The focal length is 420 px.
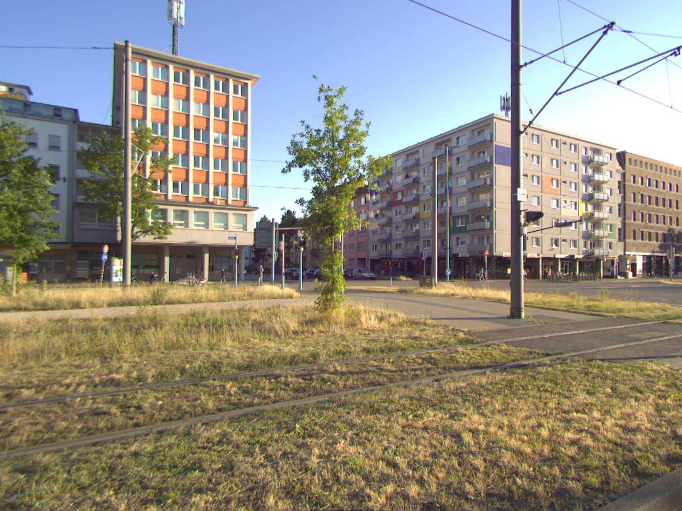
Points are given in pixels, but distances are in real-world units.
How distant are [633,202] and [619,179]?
209 inches

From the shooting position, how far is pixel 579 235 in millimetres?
64014

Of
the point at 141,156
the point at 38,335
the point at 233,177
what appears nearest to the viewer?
the point at 38,335

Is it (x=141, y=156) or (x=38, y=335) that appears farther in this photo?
(x=141, y=156)

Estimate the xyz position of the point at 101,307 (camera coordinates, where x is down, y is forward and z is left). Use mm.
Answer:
(1574, 13366, 7538)

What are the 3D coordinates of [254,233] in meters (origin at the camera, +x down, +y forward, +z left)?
(-2.04, 41.20, 8.46)

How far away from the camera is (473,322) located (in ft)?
33.9

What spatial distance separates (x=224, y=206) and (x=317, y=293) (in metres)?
38.6

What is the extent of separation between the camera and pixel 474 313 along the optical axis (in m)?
12.0

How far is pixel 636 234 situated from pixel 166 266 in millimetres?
75914

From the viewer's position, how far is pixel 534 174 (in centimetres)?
5986

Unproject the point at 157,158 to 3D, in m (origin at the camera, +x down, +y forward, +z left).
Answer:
(-8.25, 37.44, 16.14)

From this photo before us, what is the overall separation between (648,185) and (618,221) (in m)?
11.9

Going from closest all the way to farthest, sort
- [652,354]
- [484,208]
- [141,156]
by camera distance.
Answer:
1. [652,354]
2. [141,156]
3. [484,208]

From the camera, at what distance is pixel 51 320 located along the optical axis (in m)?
10.5

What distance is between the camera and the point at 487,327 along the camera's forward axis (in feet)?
31.8

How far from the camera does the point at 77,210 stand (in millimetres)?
45688

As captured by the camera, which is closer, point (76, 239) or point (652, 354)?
point (652, 354)

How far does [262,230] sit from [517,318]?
3303 cm

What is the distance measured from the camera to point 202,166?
45.8 m

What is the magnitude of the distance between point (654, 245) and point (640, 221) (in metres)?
6.60

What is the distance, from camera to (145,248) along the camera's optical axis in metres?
48.7

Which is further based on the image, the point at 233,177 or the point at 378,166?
the point at 233,177
